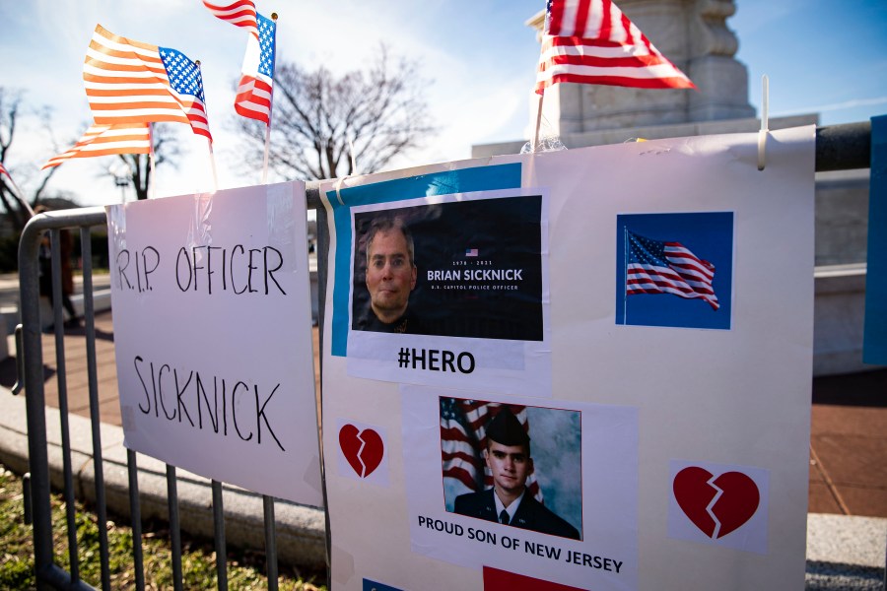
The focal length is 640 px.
Q1. how wide the red heart located at (725, 504) is, in meters?
A1. 0.102 m

Q2. how wide the printed memorial photo located at (451, 268) is, in meters?
A2. 0.259 m

Q3. how wide the wooden flag stick located at (270, 111) is, in meters?
A3. 0.007 m

